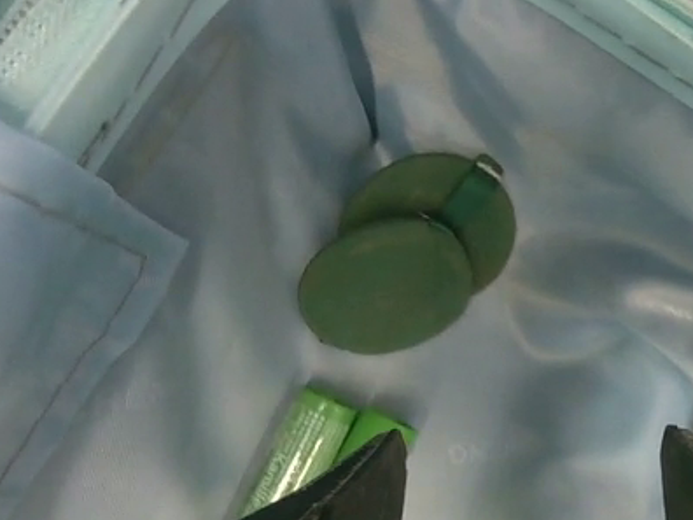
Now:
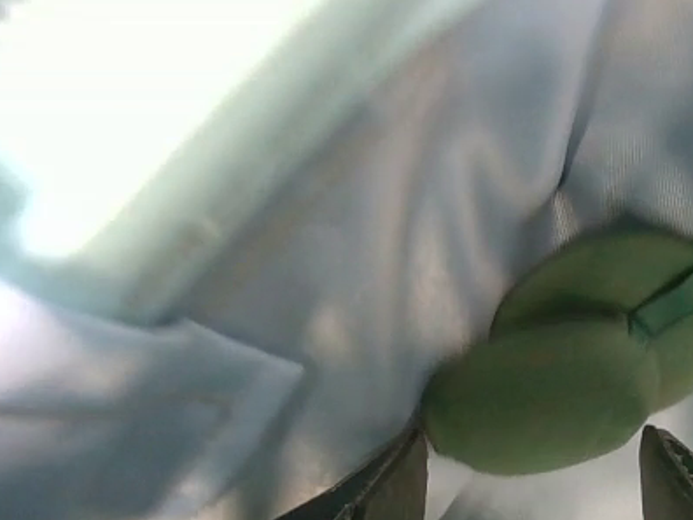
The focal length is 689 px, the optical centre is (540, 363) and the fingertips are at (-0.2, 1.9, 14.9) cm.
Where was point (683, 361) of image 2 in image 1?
[485, 246]
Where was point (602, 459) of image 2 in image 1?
[448, 331]
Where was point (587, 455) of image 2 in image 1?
[434, 329]
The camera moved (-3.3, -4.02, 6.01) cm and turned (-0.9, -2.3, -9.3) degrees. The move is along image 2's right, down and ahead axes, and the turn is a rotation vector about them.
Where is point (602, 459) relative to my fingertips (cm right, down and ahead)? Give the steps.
Same point in image 1: (448, 331)
Lens distortion: small
Without the rotation = (448, 331) rotated by (0.9, 2.3, 9.3) degrees = (483, 308)
Disparity in y = 308 − 459 = -151 px
Pixels from centre = 308 − 363 = -55 px
Depth = (focal length × move down − pixels from centre × move ahead) / disparity = (689 × (-4.02) − (-55) × 6.01) / (-151) = (-2769.78 − (-330.55)) / (-151) = -2439.23 / (-151) = 16.2 cm
Right of the camera = (x − centre x) × depth / focal length = (602 − 540) × 16.2 / 689 = 1.5 cm
Down from the camera = (y − centre y) × depth / focal length = (459 − 363) × 16.2 / 689 = 2.3 cm
Offset = (right, down, depth) − fingertips = (1.5, 2.3, 16.2) − (-0.2, 1.9, 14.9) = (1.7, 0.4, 1.3) cm
Between the fingers? maybe
